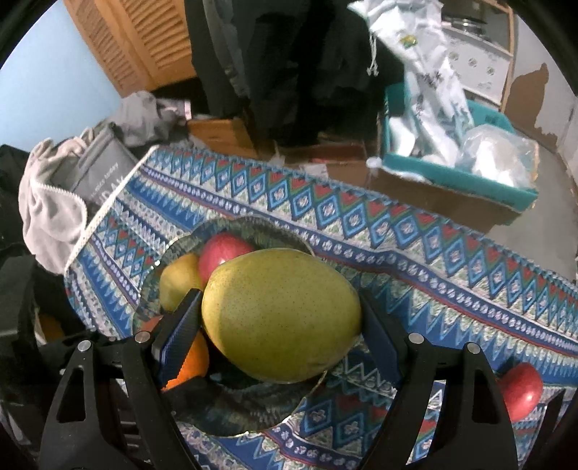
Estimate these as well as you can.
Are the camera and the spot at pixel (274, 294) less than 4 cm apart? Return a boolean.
False
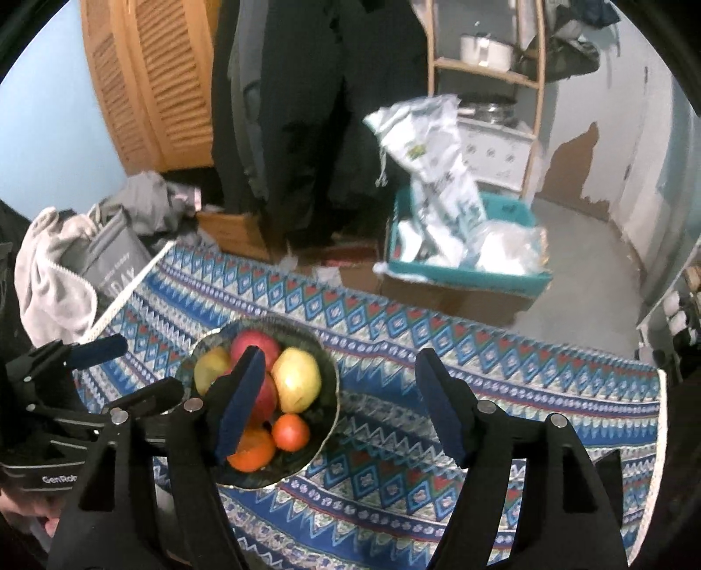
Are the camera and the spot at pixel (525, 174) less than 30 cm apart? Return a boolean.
False
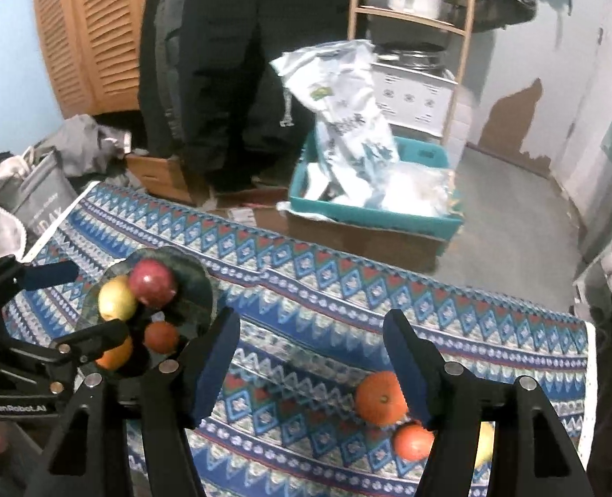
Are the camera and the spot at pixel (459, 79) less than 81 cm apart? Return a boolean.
True
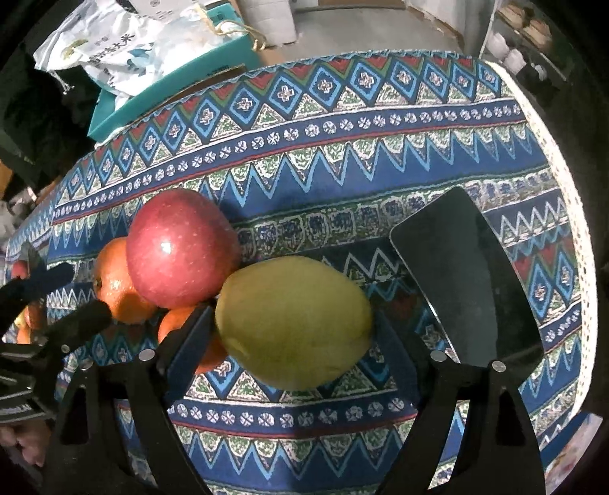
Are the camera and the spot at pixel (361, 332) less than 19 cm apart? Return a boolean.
True
